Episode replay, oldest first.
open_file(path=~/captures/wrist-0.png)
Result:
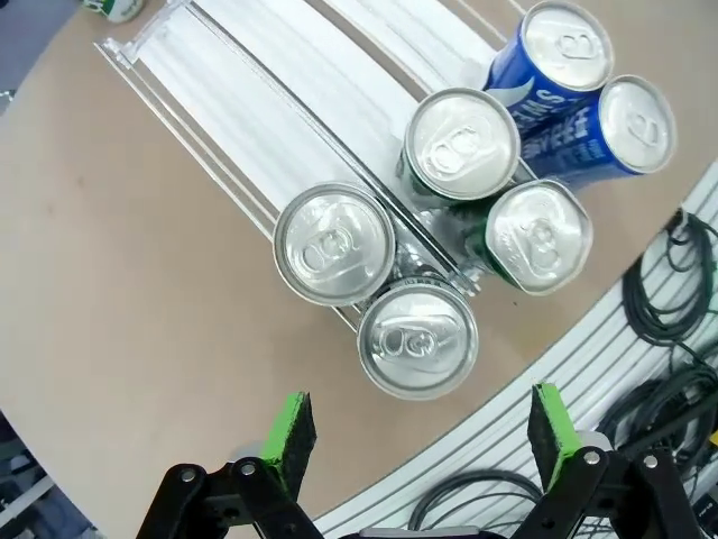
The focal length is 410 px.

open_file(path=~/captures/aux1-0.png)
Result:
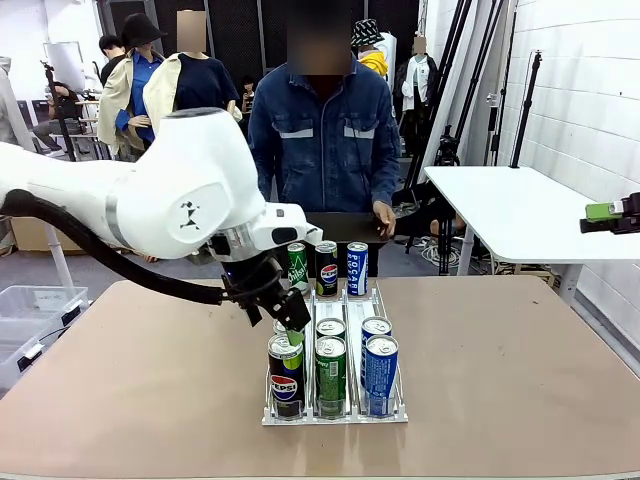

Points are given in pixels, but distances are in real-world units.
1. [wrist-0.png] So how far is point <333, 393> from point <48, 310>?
The distance is about 32.4 centimeters.
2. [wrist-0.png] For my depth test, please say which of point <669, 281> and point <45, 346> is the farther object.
Point <669, 281> is the farther one.
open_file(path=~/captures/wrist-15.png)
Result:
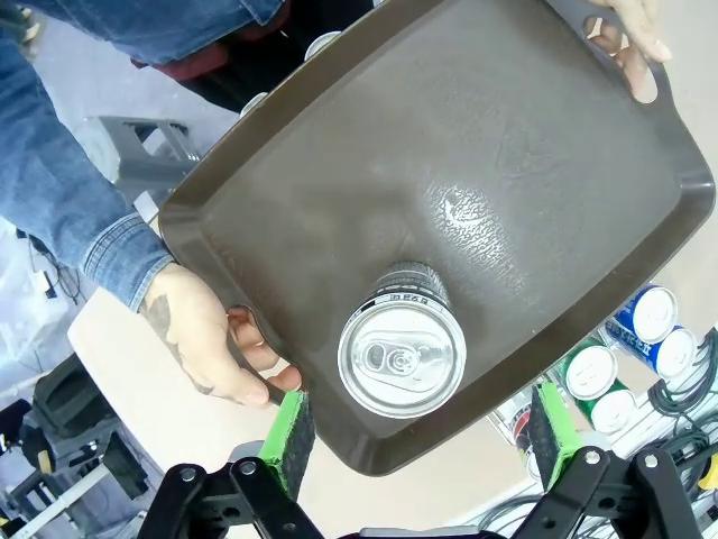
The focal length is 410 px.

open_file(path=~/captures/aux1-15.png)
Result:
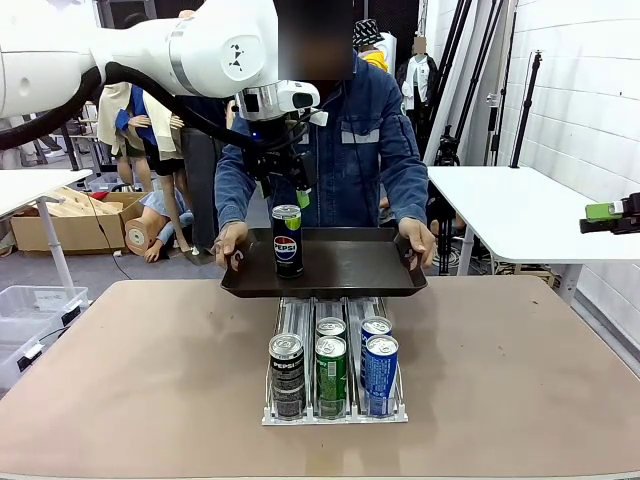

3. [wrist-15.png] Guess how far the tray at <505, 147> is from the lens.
Roughly 26.9 centimeters from the viewpoint.
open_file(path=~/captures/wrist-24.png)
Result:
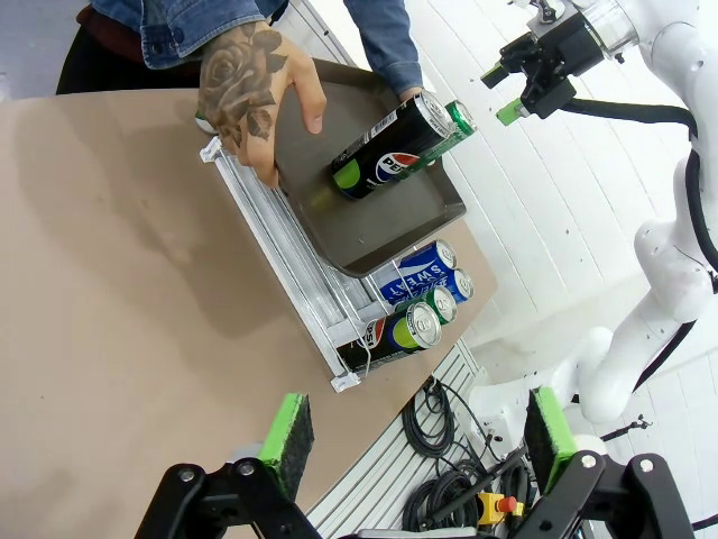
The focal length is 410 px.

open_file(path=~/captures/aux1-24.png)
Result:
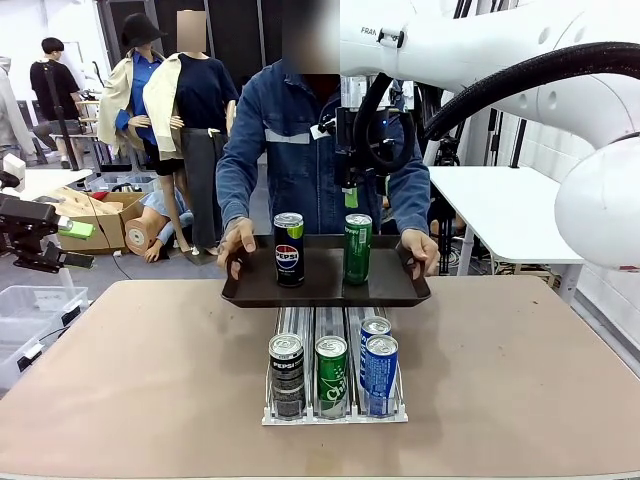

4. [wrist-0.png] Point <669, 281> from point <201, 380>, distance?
57.3 centimeters
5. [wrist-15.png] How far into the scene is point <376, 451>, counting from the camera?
Roughly 31.8 centimeters from the viewpoint.
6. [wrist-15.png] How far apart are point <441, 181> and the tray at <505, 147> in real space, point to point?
Around 5.3 centimeters.
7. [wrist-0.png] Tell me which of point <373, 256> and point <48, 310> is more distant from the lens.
Point <48, 310> is the more distant one.
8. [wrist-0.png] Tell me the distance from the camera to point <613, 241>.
It's roughly 30.3 centimeters from the lens.
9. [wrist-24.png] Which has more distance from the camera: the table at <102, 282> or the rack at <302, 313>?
The rack is further.
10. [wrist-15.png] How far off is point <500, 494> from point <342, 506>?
Looks like 22.3 centimeters.
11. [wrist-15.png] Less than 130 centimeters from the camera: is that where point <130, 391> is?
yes
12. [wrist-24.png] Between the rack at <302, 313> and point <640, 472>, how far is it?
Roughly 47.2 centimeters.
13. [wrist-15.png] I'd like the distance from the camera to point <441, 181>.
Roughly 28.0 centimeters from the viewpoint.
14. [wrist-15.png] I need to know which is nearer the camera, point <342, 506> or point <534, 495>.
Point <342, 506>, by the look of it.
